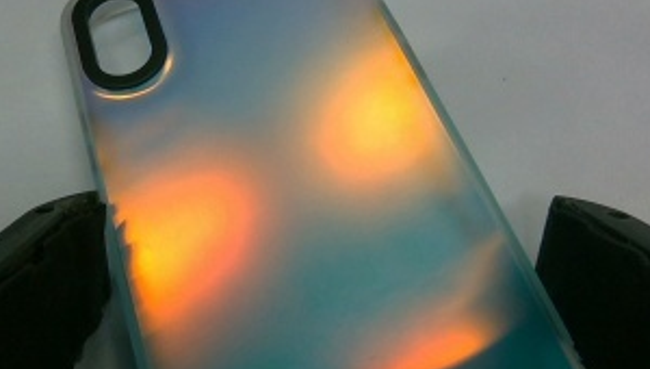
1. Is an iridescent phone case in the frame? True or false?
True
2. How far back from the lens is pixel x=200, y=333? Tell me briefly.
Approximately 3.2in.
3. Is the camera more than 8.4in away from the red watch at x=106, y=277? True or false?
I can't find the red watch in this picture.
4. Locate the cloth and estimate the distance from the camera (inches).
I'd need a view that shows the cloth, and this one doesn't.
